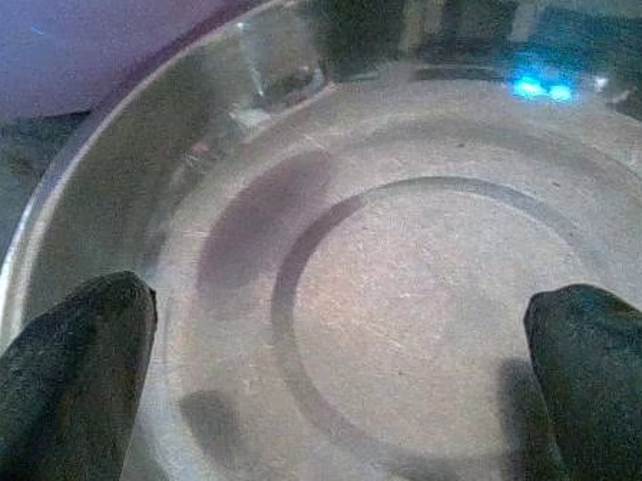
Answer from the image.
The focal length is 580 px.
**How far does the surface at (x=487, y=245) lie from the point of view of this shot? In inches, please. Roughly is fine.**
5 in

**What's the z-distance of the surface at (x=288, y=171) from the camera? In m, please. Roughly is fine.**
0.15 m

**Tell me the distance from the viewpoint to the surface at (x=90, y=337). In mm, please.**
73 mm

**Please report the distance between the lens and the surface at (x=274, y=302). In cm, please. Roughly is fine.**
13 cm

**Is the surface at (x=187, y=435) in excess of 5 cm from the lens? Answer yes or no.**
yes

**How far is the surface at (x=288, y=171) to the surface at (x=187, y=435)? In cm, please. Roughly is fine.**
7 cm

